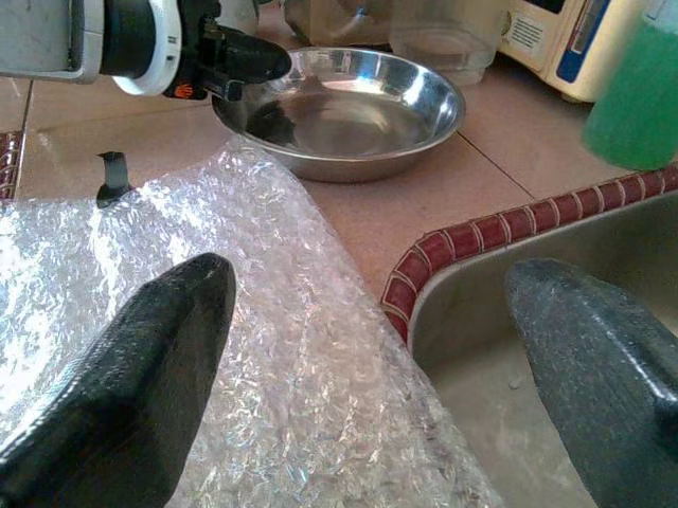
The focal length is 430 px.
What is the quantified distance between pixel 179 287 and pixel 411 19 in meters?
0.360

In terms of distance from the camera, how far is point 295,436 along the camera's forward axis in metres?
0.132

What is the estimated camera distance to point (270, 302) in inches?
6.68

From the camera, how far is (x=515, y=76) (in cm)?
37.4

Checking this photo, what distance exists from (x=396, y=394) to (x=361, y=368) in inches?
0.57

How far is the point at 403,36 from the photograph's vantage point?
0.369m

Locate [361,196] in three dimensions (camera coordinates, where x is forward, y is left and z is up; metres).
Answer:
(0.253, -0.014, 0.031)

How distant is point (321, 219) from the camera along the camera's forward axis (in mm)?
207

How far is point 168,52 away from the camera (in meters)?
0.224

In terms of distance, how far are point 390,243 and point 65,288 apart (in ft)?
0.493

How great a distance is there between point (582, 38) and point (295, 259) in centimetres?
26.3

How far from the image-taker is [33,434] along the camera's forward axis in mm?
50

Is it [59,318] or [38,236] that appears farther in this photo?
[38,236]

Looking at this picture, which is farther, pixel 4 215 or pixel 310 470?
pixel 4 215

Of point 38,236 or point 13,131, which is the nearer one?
point 38,236

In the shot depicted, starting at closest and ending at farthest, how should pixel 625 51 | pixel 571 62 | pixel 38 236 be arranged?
pixel 38 236
pixel 625 51
pixel 571 62

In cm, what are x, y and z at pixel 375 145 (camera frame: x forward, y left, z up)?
(29.6, -2.6, 7.2)

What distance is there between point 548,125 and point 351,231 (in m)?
0.195

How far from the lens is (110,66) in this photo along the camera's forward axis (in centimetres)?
21.9

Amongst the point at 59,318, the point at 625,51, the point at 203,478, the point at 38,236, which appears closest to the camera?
the point at 203,478

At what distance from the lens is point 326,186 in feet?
0.840

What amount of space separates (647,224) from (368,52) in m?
0.244

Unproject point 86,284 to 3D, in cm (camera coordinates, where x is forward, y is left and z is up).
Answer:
(17.5, 10.4, -1.5)
